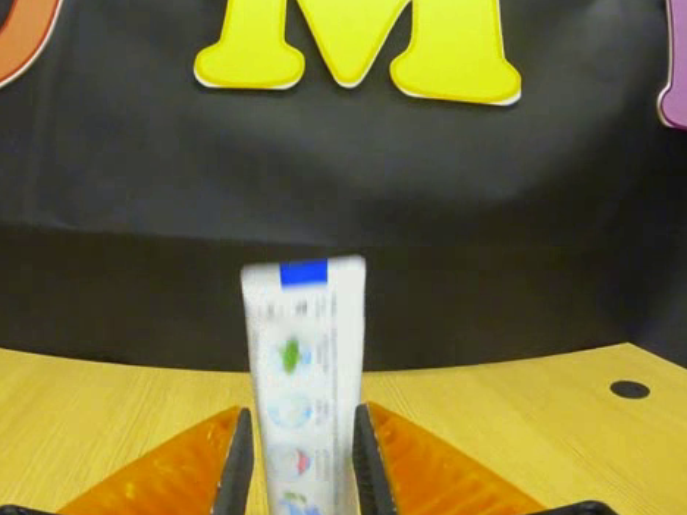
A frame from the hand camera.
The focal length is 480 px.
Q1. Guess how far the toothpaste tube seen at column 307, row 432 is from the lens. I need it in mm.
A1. I'd say 127mm.

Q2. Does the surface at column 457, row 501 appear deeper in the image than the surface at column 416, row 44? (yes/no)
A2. No

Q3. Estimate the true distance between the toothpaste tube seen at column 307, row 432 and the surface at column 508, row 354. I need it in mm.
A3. It's about 465mm.

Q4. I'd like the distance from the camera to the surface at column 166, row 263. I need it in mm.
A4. I'd say 427mm.

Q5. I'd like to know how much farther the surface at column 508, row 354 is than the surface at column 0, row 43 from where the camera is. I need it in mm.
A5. Around 190mm deeper.

